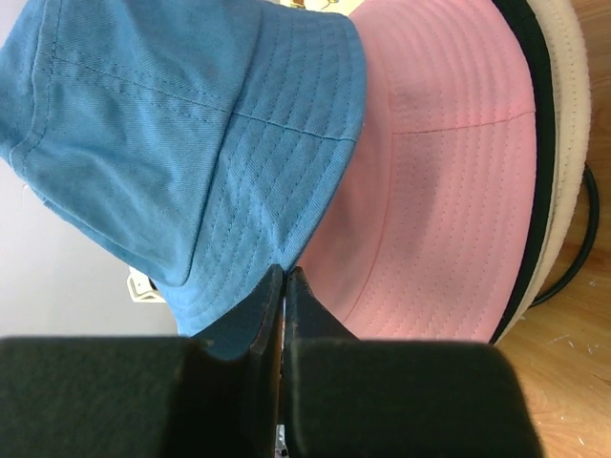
Input: I wonder if the surface at (82,213) is further away from the camera than the surface at (547,441).
Output: no
Input: How far back from the surface at (252,345) is the surface at (326,236) along the optical axis?
Output: 0.094 m
Input: What's the range from the camera to the surface at (559,115)?
Output: 0.161 m
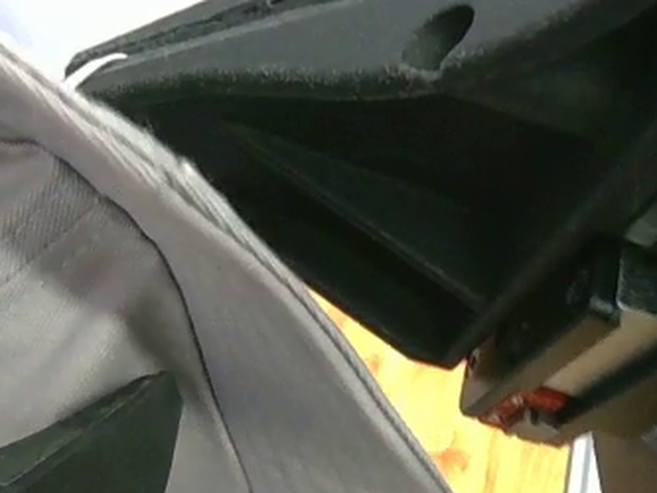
Input: What's the range from the camera to the surface at (452,259)?
Output: 0.109 m
